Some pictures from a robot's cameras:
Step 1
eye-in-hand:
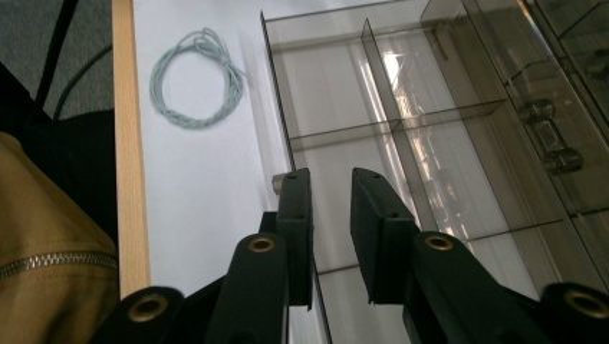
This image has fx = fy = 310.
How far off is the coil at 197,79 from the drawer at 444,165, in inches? 6.4 inches
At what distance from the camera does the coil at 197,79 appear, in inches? 7.8 inches
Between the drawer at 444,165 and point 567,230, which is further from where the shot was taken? the drawer at 444,165
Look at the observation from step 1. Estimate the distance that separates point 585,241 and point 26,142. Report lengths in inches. 15.8 inches
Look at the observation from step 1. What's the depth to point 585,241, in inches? 5.4 inches
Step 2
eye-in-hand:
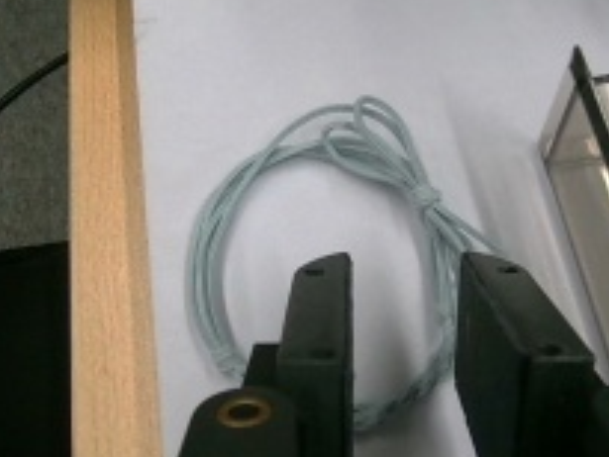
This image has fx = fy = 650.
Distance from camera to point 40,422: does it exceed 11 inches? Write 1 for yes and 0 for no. 0
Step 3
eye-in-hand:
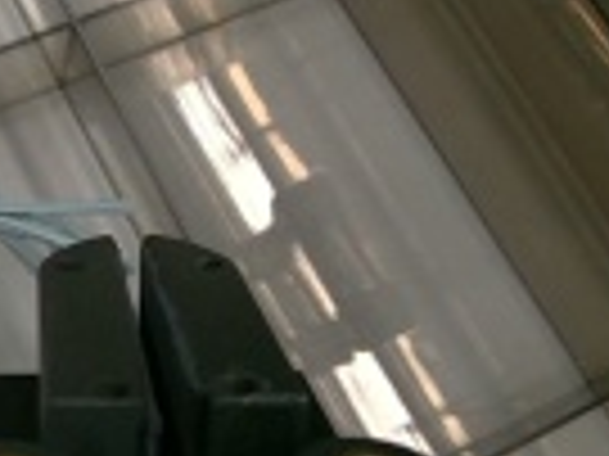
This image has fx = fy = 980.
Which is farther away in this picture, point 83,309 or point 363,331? point 363,331
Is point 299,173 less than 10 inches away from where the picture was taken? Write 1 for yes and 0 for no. 1
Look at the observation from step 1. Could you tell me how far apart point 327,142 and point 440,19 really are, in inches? 4.4 inches
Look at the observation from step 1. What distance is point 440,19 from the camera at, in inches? 7.9 inches
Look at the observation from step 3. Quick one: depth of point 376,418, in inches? 5.7 inches
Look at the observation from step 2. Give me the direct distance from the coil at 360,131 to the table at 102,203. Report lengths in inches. 2.6 inches
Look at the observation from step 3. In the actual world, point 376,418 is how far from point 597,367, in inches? 1.3 inches
